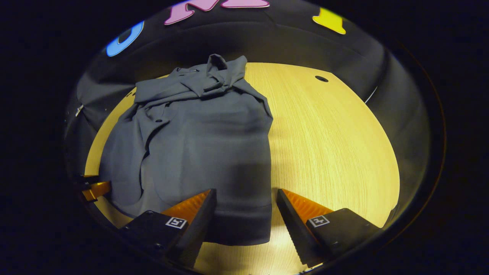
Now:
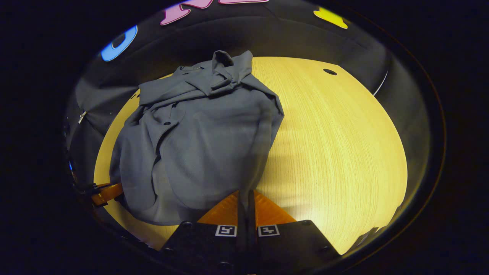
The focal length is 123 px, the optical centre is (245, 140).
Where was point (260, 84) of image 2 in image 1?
[250, 89]
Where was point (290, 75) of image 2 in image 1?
[281, 81]
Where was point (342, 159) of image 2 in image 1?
[328, 161]
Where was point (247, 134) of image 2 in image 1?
[235, 134]
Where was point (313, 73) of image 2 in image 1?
[305, 79]
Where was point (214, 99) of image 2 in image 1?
[205, 101]
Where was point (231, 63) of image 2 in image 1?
[225, 67]
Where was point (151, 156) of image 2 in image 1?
[141, 150]
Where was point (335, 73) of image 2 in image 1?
[327, 80]
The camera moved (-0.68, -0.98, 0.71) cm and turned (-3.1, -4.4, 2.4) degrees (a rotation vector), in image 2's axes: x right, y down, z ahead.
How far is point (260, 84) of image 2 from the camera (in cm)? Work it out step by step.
Match in image 1: (250, 89)
Lens distortion: too large to triangulate
Depth by eye ≈ 23.0 cm
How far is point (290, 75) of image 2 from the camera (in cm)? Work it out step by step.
Match in image 1: (281, 81)
Lens distortion: too large to triangulate
Depth by eye ≈ 28.1 cm
